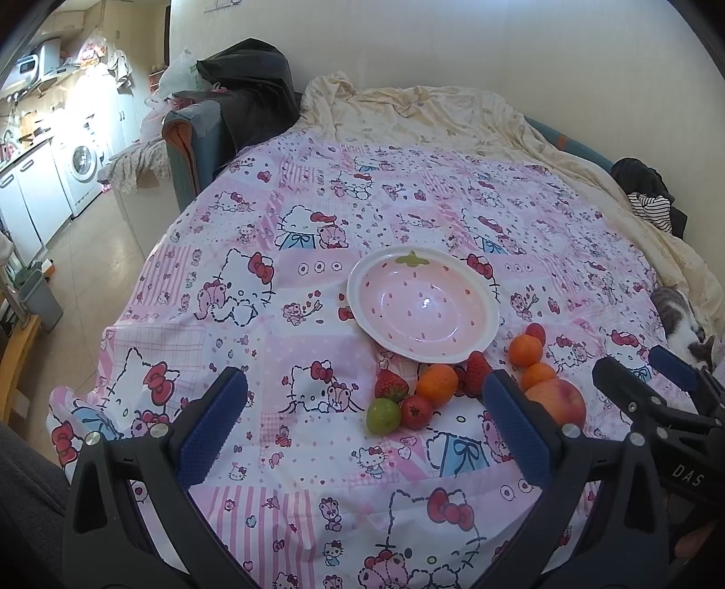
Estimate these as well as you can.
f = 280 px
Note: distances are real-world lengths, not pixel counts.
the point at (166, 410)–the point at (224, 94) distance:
30.5in
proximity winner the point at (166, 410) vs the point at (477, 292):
the point at (166, 410)
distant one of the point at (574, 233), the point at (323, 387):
the point at (574, 233)
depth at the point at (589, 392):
10.1in
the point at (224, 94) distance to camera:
21.9in
